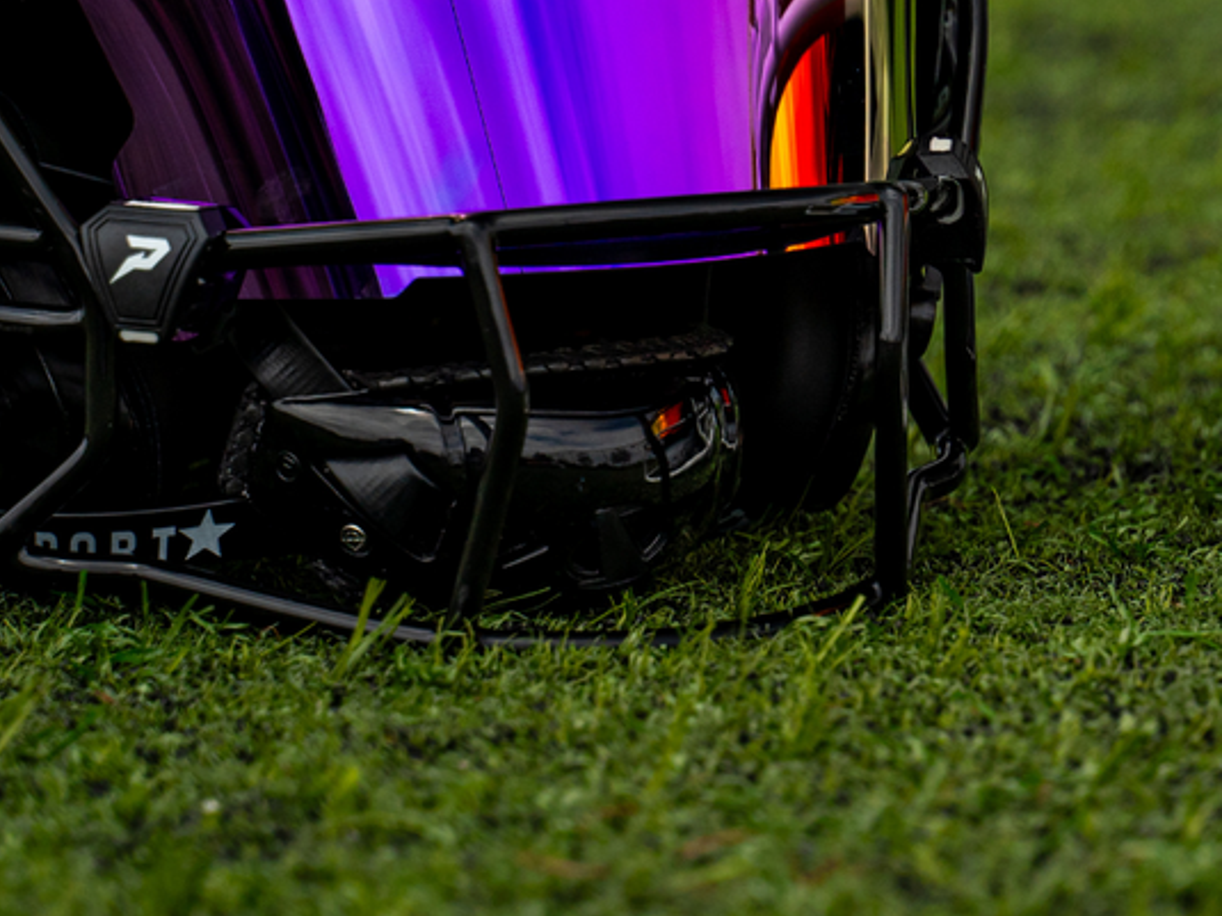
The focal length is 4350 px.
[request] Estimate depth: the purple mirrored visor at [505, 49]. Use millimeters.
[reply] Roughly 948 mm.
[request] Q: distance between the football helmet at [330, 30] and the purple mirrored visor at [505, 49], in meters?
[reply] roughly 0.04 m
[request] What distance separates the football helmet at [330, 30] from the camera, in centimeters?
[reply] Looks like 94 cm.
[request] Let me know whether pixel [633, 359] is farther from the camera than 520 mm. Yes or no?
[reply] Yes.
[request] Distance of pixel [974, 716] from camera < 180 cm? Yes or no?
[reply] Yes.
